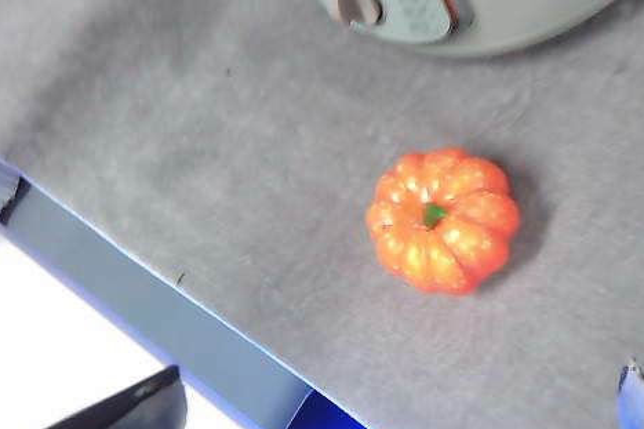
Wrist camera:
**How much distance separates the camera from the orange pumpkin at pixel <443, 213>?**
32.7 centimetres.

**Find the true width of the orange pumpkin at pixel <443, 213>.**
7.9 centimetres.

